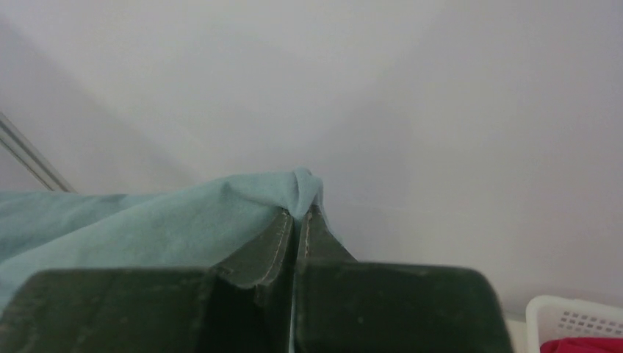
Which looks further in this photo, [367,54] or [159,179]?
[159,179]

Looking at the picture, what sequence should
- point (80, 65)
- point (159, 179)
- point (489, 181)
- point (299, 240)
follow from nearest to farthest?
point (299, 240), point (489, 181), point (80, 65), point (159, 179)

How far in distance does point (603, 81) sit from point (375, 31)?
0.214m

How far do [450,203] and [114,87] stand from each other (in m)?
0.521

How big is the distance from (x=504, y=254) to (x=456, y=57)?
0.320m

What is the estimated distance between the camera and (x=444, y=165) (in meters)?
0.396

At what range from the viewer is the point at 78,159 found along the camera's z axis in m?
0.647

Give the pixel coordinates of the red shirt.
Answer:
(588, 346)

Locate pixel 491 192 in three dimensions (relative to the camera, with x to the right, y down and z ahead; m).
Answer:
(0.235, 0.023, 0.402)

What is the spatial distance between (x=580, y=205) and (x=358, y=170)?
0.272 meters

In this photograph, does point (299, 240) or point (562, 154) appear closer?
point (299, 240)

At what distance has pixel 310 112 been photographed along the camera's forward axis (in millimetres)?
402

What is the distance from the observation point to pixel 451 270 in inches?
1.36

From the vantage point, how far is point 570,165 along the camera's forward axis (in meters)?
0.347

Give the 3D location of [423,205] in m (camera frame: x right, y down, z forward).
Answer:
(0.165, 0.044, 0.451)

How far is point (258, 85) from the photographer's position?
0.398 m

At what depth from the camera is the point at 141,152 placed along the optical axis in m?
0.565

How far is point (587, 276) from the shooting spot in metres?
0.453
